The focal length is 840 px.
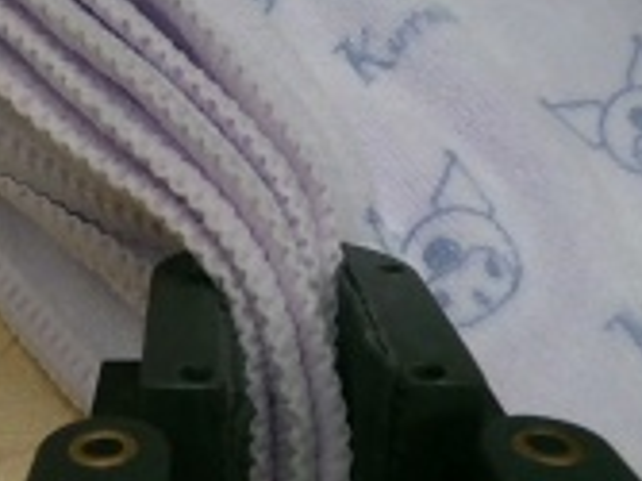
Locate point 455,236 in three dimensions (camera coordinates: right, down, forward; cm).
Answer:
(1.9, 0.0, 12.7)

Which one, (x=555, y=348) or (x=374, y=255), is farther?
(x=555, y=348)

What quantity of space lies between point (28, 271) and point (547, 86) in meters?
0.098

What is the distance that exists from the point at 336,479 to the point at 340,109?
0.195ft

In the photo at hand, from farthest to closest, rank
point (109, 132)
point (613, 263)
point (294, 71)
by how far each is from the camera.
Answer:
point (613, 263) → point (294, 71) → point (109, 132)

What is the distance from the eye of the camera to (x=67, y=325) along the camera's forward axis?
100 millimetres

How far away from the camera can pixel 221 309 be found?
0.090 metres

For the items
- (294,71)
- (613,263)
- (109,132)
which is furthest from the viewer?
(613,263)

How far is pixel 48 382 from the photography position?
0.369ft

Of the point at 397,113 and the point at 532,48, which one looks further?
the point at 532,48

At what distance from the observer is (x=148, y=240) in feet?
0.323

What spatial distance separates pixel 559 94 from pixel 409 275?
0.242 ft

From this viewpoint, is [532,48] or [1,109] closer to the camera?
[1,109]

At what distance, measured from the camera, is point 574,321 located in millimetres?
133

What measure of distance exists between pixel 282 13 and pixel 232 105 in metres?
0.038

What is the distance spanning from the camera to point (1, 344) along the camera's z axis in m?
0.118

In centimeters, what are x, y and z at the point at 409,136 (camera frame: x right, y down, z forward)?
(1.3, -1.6, 13.3)

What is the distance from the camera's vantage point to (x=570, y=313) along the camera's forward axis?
0.438 feet

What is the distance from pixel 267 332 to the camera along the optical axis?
0.301 ft

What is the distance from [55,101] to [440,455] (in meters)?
0.059

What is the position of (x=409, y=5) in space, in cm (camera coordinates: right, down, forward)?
(1.5, -4.1, 15.1)

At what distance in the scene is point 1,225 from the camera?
10.9 centimetres
